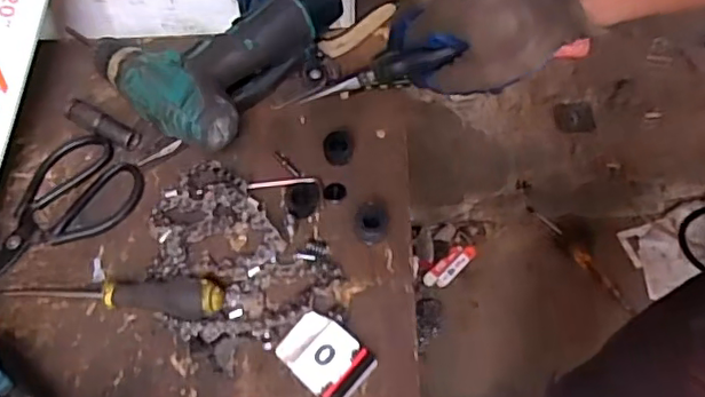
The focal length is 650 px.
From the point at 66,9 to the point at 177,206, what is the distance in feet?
1.000

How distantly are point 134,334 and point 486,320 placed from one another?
0.998 meters

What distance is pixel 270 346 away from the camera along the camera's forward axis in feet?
1.615

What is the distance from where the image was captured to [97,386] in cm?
48.2

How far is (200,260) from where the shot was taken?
52.4 centimetres

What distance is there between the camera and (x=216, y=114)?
0.509 metres

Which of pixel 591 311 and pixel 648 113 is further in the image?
pixel 648 113

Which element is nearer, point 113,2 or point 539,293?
point 113,2

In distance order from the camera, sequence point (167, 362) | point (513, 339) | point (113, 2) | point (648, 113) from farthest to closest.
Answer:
point (648, 113), point (513, 339), point (113, 2), point (167, 362)

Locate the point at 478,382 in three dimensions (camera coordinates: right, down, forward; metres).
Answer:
(0.247, 0.364, 1.333)

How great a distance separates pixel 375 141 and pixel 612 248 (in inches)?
41.00

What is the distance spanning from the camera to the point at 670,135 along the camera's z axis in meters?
1.526

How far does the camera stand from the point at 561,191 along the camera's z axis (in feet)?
4.801

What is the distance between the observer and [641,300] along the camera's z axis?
4.579 feet

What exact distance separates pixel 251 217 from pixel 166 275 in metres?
0.082

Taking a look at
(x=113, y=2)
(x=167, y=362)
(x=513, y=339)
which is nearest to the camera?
(x=167, y=362)

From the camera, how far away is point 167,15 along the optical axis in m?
0.675

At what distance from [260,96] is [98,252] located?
199 mm

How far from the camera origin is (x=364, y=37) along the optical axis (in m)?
0.623

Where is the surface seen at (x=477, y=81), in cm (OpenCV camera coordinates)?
(8.7, -8.3, 46.5)

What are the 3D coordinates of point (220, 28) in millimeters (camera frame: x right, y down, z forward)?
(-143, -184, 684)

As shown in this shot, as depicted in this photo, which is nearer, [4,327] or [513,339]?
[4,327]

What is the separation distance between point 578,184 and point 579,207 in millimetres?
50
